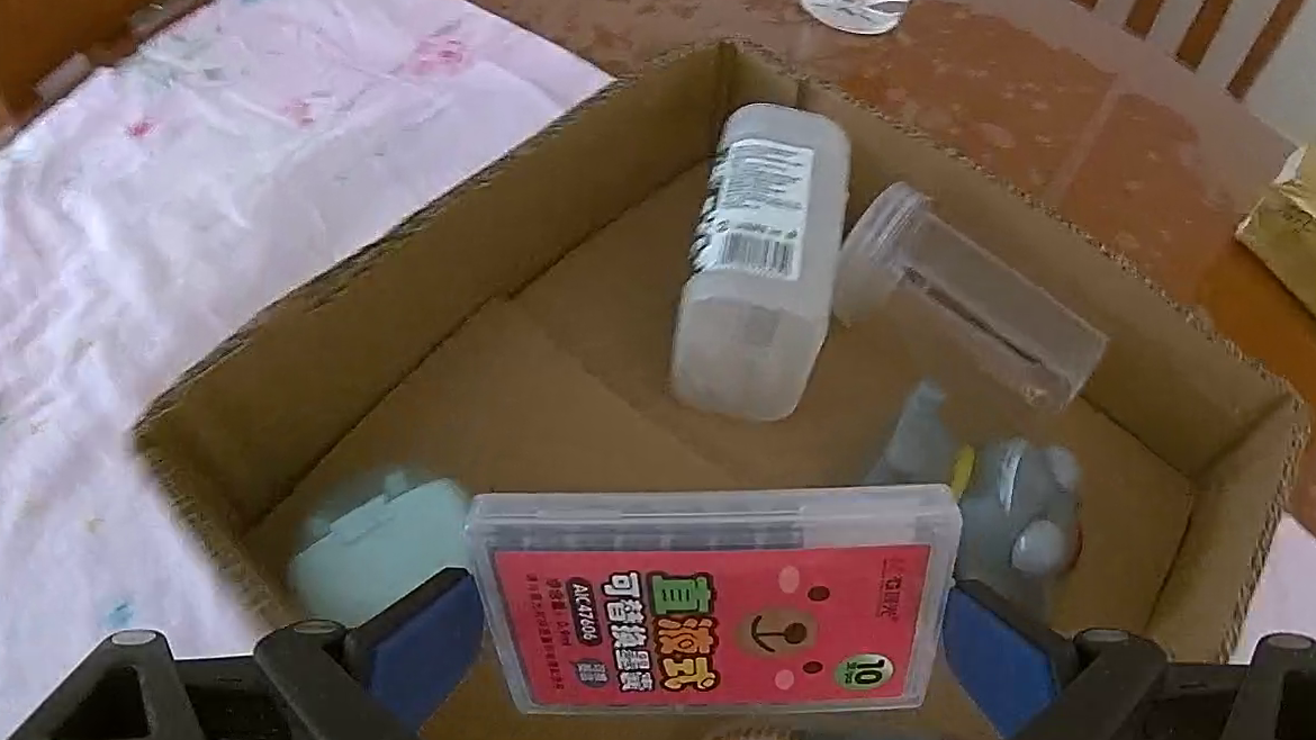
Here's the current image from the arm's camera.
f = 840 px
If the photo were rotated 180 degrees, which side of the white bottle at 753,324 would the grey toy be on, left or right?
Options: left | right
left

For the grey toy to be kept by the crop, which half of the frame should be trimmed off, left or right?
Options: left | right
left

If you pan a magnifier upward starting at the photo's bottom edge, which of the grey toy or the white bottle at 753,324 does it pass over first?
Options: the grey toy | the white bottle
the grey toy

